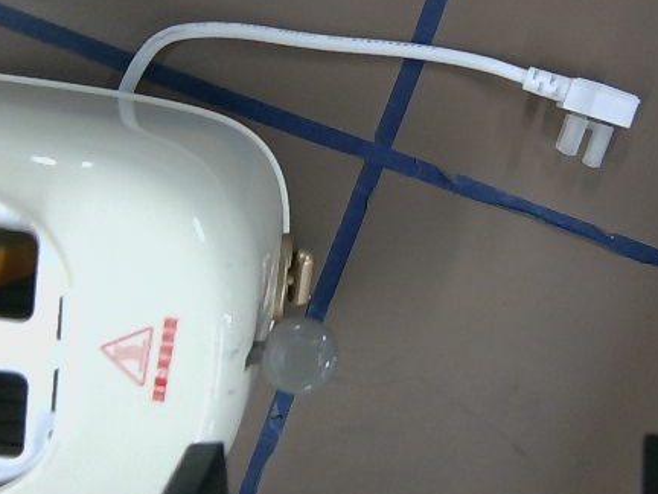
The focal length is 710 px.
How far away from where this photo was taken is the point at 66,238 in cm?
19.5

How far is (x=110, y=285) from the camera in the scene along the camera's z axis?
0.651 ft

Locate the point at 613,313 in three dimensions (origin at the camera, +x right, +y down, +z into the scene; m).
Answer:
(0.150, 0.035, 0.370)

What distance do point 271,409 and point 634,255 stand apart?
206mm

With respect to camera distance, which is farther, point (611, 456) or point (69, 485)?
point (611, 456)

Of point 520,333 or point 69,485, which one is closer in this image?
point 69,485

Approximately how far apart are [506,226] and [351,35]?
12.4 centimetres

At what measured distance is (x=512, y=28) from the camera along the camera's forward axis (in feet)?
1.11

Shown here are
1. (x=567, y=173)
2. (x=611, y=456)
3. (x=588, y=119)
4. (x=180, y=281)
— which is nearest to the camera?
(x=180, y=281)

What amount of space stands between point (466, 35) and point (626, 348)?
0.19 m

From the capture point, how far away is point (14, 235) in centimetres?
21.7

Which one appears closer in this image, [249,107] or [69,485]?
[69,485]

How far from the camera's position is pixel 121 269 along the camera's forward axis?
198 mm

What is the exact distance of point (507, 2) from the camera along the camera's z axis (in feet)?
1.10

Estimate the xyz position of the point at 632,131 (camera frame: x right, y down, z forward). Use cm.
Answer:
(15.5, -5.8, 34.9)

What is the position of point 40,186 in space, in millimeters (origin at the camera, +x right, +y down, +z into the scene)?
(-76, -16, 193)

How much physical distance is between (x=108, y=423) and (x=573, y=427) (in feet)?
0.87

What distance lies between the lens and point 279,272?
302 millimetres

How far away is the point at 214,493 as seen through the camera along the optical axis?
0.14 m

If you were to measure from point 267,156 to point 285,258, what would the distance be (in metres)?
0.06

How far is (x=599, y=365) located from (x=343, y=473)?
0.487 ft

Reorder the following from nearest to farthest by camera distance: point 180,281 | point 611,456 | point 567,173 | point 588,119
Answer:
point 180,281 → point 588,119 → point 567,173 → point 611,456

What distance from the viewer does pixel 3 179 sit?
19.2 cm
